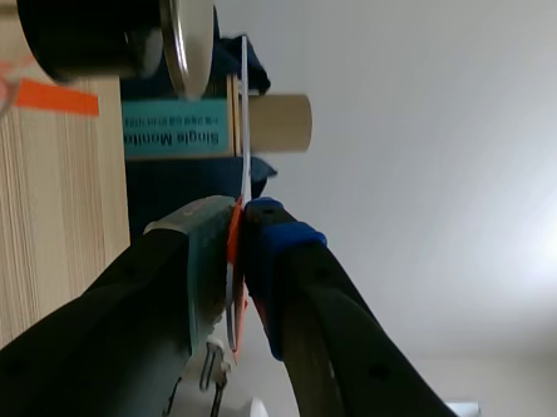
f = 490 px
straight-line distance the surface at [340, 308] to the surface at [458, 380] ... 260 centimetres
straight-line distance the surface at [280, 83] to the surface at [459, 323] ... 146 centimetres
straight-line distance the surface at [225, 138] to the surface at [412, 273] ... 133 centimetres
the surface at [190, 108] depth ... 58 centimetres
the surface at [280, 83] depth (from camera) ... 112 centimetres
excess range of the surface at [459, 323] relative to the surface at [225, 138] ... 149 centimetres
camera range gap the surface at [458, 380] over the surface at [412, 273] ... 62 centimetres
